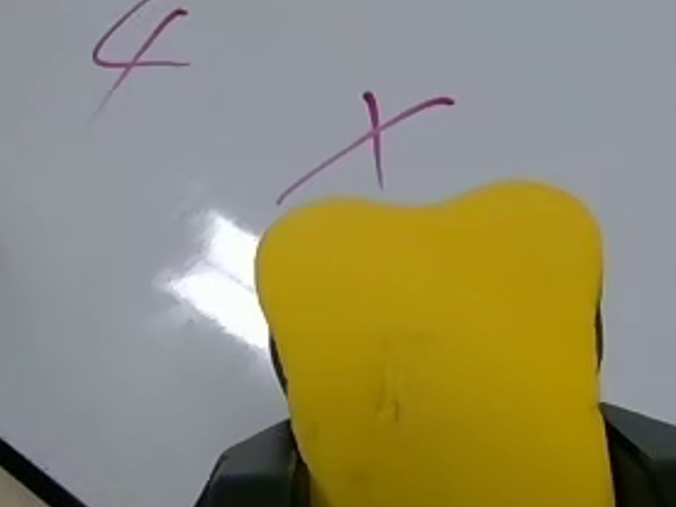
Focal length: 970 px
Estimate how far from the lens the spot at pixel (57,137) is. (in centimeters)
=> Its depth is about 24.0 cm.
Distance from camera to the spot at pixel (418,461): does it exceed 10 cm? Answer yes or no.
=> no
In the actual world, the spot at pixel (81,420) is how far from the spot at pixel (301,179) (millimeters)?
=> Straight line: 72 mm.
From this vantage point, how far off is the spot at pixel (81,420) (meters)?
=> It's about 0.207 m away.
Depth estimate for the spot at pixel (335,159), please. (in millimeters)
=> 217 mm from the camera.
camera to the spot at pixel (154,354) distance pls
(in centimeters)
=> About 20.8 cm from the camera.
